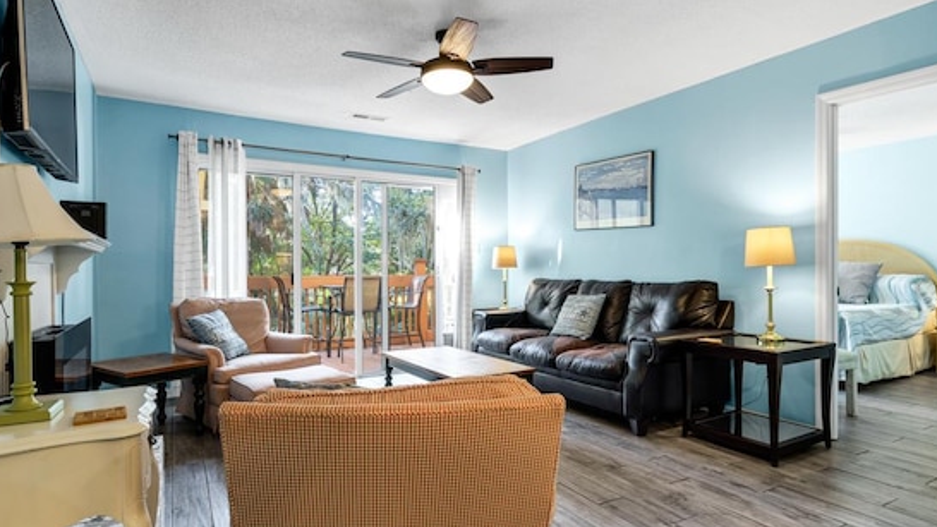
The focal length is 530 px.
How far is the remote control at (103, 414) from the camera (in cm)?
133.6
